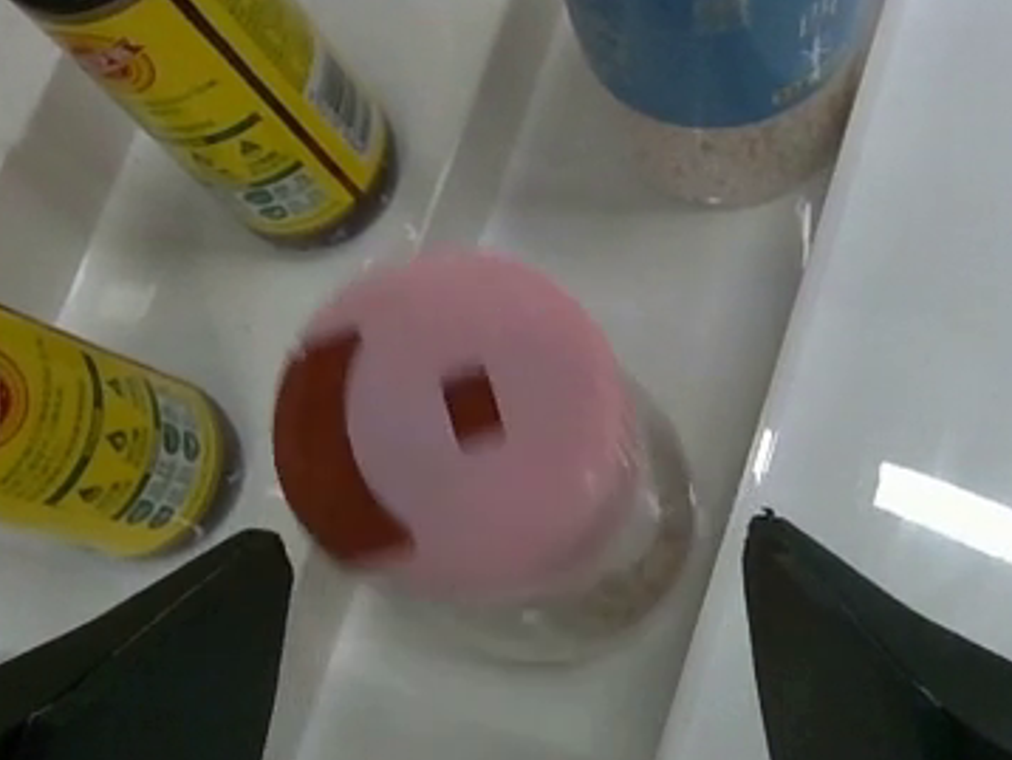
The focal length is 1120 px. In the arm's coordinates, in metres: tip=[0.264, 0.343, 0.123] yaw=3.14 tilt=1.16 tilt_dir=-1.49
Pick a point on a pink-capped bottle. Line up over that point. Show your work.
Pink-capped bottle: at (473, 453)
Going straight down, the gripper lands at: (513, 552)
Offset right in the picture ≈ -0.001 m
Offset up in the picture ≈ 0.010 m
Picture right, in the arm's axes = (cos(yaw), sin(yaw)) = (cos(3.14), sin(3.14)) = (-1.000, 0.002)
Picture up, in the arm's axes = (-sin(yaw), cos(yaw)) = (-0.002, -1.000)
Move = offset right × picture right + offset up × picture up = -0.001 × (-1.000, 0.002) + 0.010 × (-0.002, -1.000) = (0.001, -0.010) m
Goal = tip + move = (0.264, 0.343) + (0.001, -0.010) = (0.265, 0.333) m
Distance to move = √(0.001² + (-0.010)²) = 0.010 m
Lined up already (within 0.02 m)? 0.010 < 0.02, so yes
